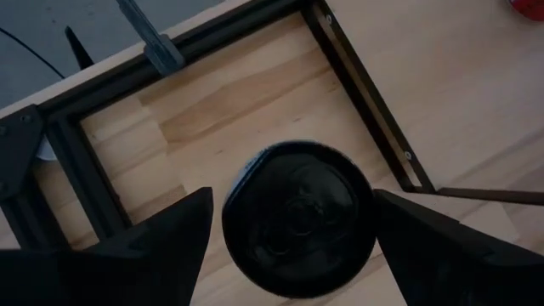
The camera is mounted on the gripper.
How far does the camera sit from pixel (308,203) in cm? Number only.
9.8

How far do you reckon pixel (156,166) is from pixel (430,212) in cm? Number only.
22.3

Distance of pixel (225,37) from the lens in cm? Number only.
24.9

